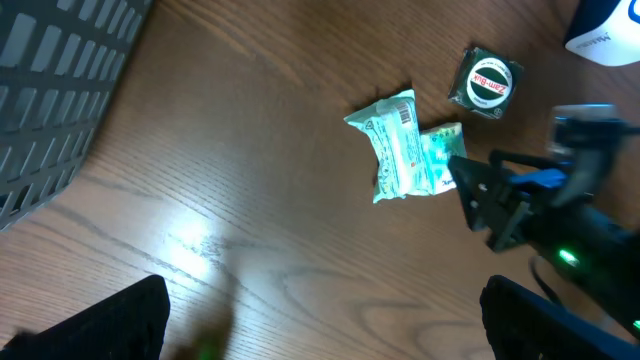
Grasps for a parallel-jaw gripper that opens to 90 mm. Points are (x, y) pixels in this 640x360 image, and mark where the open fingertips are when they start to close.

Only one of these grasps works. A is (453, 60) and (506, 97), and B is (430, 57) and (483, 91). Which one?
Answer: A

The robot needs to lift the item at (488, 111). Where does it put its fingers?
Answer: [[459, 116], [497, 52]]

